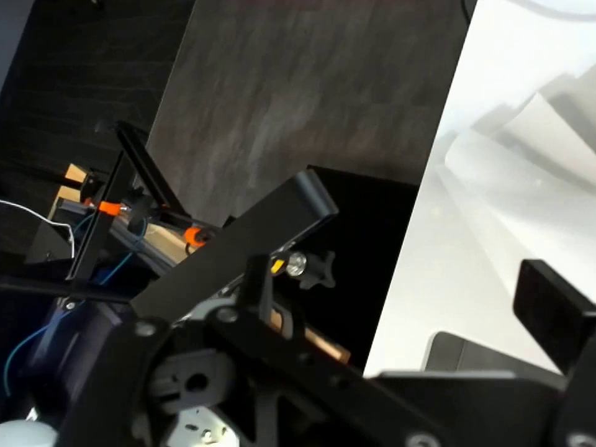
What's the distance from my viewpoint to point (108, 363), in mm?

About 97 millimetres from the camera.

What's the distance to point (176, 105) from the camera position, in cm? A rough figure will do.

Maybe 274 centimetres.

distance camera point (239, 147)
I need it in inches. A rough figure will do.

It's 91 inches away.

